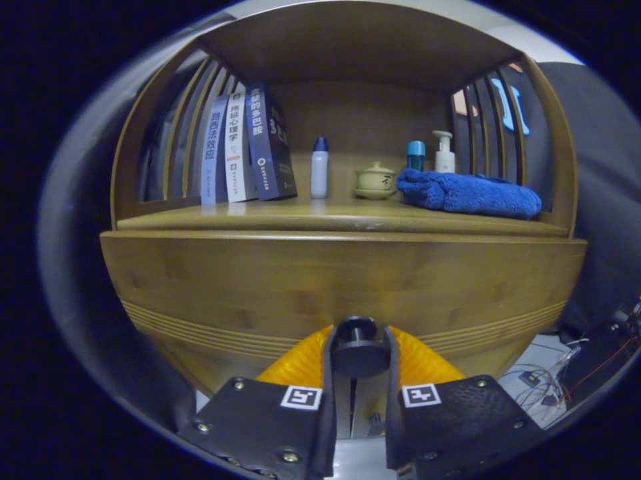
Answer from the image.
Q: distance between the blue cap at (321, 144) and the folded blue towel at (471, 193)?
Roughly 0.294 metres.

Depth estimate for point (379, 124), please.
Roughly 0.435 metres.

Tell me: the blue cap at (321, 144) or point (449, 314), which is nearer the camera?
Point (449, 314).

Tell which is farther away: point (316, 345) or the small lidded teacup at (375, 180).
The small lidded teacup at (375, 180).

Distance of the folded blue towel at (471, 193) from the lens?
Roughly 0.190 metres.

